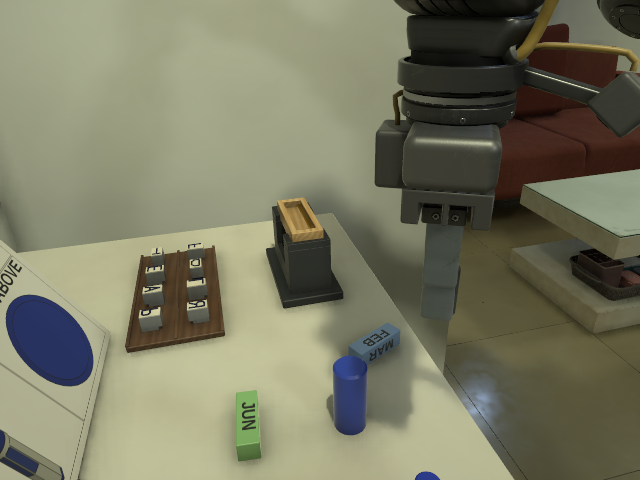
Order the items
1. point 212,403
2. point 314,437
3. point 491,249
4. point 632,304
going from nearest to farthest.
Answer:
1. point 314,437
2. point 212,403
3. point 632,304
4. point 491,249

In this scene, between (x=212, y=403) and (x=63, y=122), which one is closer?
(x=212, y=403)

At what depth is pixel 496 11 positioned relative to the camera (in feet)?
0.74

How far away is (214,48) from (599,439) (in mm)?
1414

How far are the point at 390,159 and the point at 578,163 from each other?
7.986 ft

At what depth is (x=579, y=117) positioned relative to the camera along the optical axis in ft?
9.18

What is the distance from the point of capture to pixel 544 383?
1543 mm

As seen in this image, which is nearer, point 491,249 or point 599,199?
point 599,199

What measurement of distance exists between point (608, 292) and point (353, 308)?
1.54 m

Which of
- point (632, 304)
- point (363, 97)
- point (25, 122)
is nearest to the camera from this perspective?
point (25, 122)

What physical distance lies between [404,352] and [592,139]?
2357mm

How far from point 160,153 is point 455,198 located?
0.77 metres

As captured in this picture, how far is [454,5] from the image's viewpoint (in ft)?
0.78

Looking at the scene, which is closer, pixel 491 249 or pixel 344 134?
pixel 344 134

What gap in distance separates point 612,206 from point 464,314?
0.68 metres

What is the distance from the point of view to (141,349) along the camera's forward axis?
0.54 m

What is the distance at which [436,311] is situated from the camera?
1.039ft

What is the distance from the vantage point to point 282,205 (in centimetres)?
66.5

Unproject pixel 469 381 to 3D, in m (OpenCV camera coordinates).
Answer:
(0.486, 0.460, 1.560)

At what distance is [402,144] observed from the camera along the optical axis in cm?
28.1

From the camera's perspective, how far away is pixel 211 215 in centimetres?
98.6

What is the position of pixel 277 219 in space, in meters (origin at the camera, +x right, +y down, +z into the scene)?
(-0.059, -0.028, 0.666)

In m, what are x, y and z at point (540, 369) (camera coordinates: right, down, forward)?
(0.736, 0.432, 1.600)
